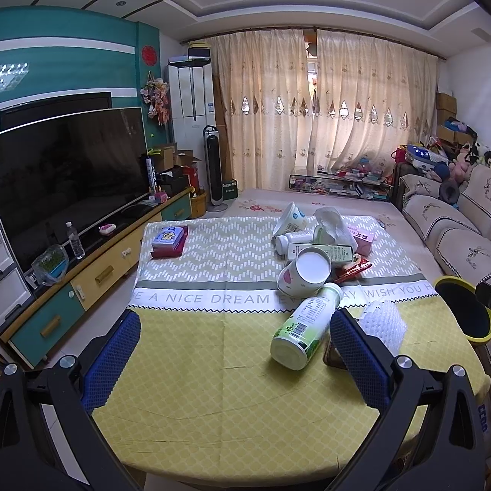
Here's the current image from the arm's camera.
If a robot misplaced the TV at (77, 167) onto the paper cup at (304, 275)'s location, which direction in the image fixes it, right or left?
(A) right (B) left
B
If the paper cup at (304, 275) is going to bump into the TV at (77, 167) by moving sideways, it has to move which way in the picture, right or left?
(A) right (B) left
B
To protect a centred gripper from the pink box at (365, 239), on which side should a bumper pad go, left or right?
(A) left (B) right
B
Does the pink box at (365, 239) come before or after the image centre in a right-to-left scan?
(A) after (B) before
B
